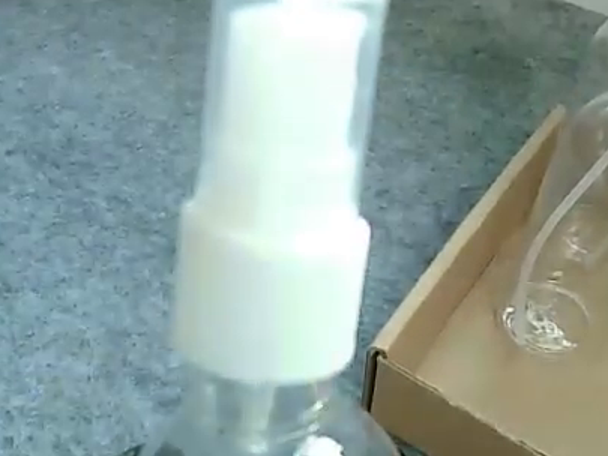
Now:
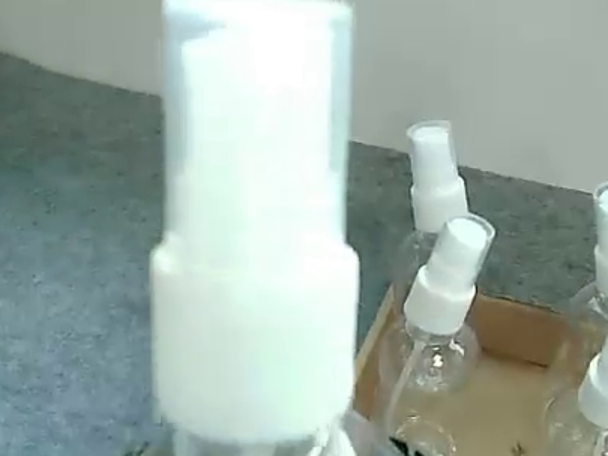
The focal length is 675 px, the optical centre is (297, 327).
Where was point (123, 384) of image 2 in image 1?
[184, 179]
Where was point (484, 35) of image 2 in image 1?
out of view
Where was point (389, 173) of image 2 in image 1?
[548, 17]
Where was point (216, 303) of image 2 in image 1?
moved
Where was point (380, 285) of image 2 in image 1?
[520, 132]
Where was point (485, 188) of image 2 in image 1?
out of view
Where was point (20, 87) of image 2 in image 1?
out of view
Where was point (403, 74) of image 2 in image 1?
out of view
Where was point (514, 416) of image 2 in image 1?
out of view
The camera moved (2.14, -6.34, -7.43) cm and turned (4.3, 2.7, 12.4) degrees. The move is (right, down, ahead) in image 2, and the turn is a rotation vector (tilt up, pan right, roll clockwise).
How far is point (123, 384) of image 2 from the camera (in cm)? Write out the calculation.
Same point in image 1: (184, 179)
Lens distortion: small
Without the rotation = (184, 179) rotated by (-4.3, -2.7, -12.4) degrees = (129, 261)
Shift in y = 261 - 384 = -123 px
Pixels from centre = 261 - 327 = -66 px
Depth = (focal length · move down - pixels from centre · move ahead) / shift = (675 · (-6.34) - (-66) · (-7.43)) / (-123) = (-4279.5 - 490.38) / (-123) = -4769.88 / (-123) = 38.8 cm
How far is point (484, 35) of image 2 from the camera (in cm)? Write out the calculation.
Same point in image 1: out of view, so can't triangulate
Estimated depth ≈ 41.1 cm
